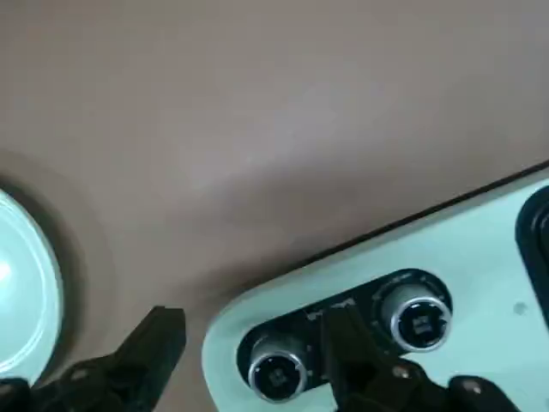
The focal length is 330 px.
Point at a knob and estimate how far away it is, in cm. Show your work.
Pixel: (416, 317)
Edge pixels: (394, 340), (437, 297)
Apparent span = √((437 - 394)² + (340 - 297)²) = 61 px
Actual span ≈ 3.3 cm
Distance from the camera = focal length · actual span / apparent span = 330 · 3.3 / 61 = 17.9 cm
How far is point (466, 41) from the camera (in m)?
0.230
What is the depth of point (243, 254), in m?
0.253
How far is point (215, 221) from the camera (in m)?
0.251
